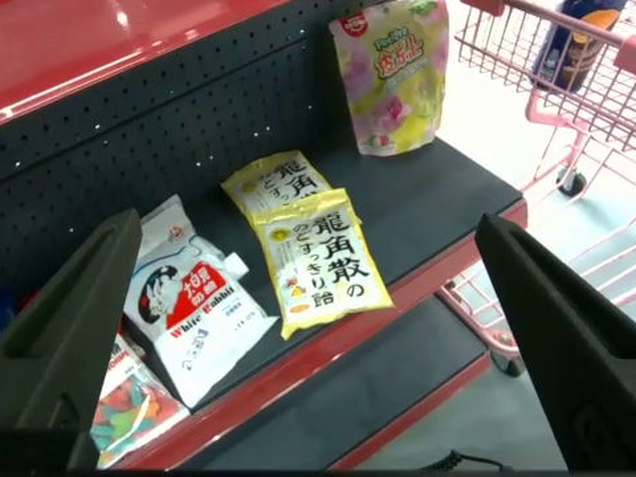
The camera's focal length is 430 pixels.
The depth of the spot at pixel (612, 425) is 8.1 centimeters.
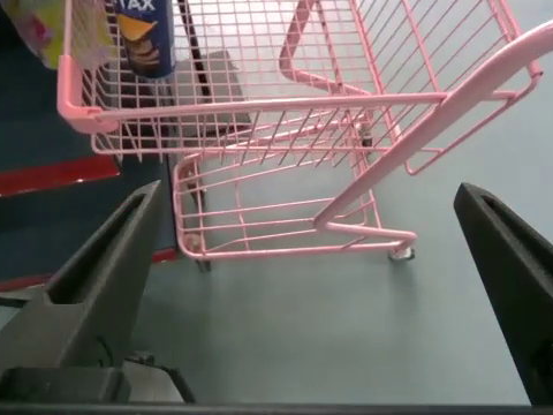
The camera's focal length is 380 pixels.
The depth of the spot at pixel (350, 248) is 96.4 centimeters.
